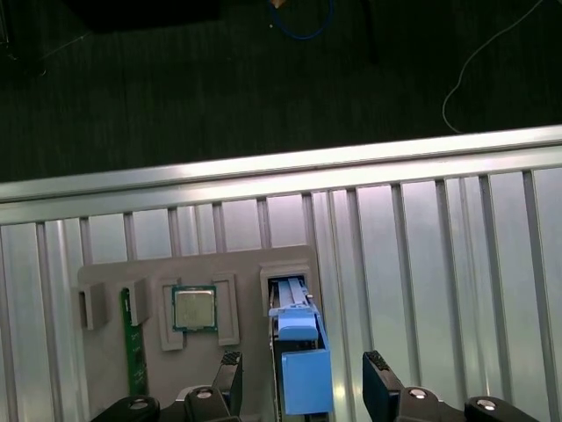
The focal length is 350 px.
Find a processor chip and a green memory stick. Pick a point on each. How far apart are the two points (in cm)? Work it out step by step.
Processor chip: at (194, 307), depth ≈ 28.3 cm
Green memory stick: at (135, 351), depth ≈ 28.0 cm
Offset in the image plane ≈ 5.9 cm
Depth offset = 28.3 - 28.0 = 0.3 cm
Distance = sqrt(offset in the image plane^2 + depth offset^2) = sqrt(5.9^2 + 0.3^2) = 5.9 cm
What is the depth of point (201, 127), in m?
1.107
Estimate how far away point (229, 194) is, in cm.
30.5
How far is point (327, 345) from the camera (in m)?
0.151
